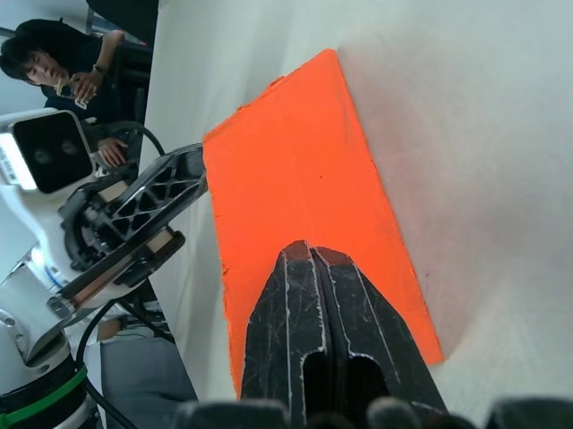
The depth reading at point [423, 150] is twelve centimetres.
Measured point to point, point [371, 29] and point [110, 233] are sixteen centimetres apart.
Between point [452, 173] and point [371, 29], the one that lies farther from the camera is point [371, 29].
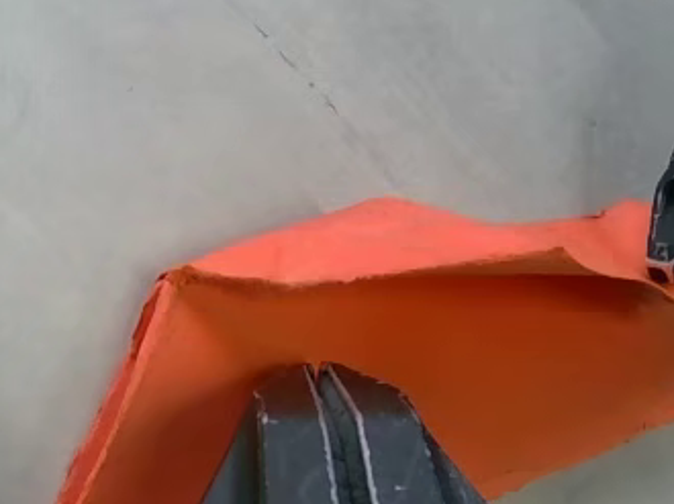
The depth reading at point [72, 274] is ten centimetres.
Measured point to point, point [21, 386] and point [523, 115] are twelve centimetres apart.
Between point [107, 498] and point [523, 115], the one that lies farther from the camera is point [523, 115].
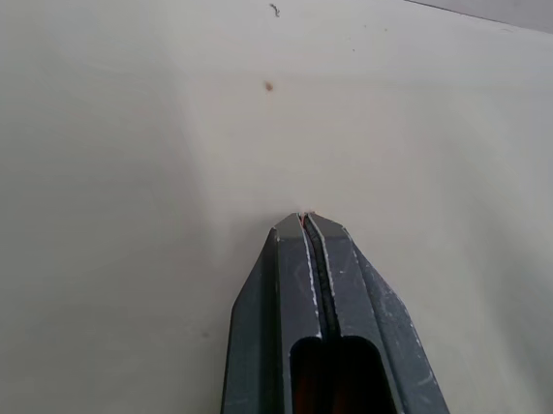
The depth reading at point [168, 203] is nine centimetres.
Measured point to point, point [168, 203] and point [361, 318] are five centimetres apart.
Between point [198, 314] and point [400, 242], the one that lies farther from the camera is point [400, 242].
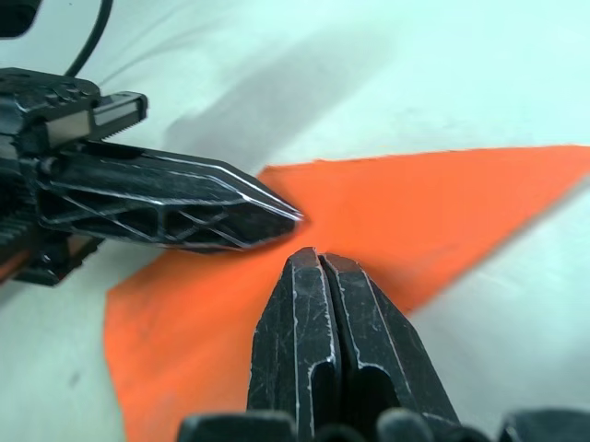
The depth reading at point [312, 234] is eleven centimetres.
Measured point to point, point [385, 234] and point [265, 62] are twelve centimetres apart.
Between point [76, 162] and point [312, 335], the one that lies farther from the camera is point [76, 162].
